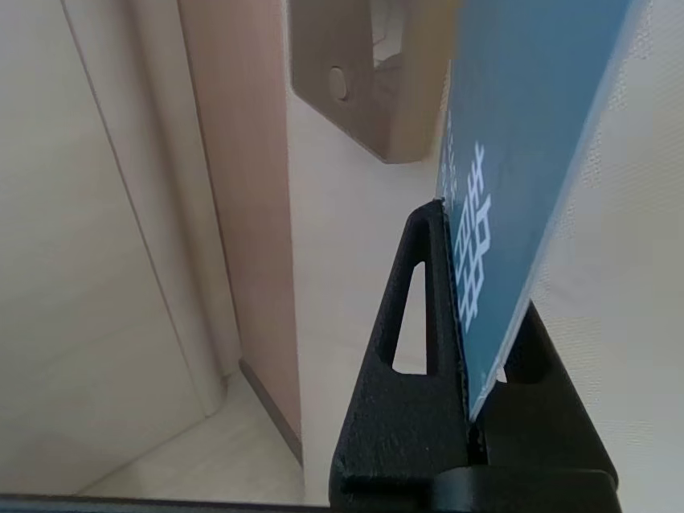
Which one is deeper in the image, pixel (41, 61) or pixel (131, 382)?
pixel (131, 382)
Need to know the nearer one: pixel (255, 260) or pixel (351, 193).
pixel (351, 193)
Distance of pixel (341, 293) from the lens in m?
0.357
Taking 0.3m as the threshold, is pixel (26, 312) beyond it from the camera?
yep
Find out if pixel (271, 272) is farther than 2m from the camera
nope
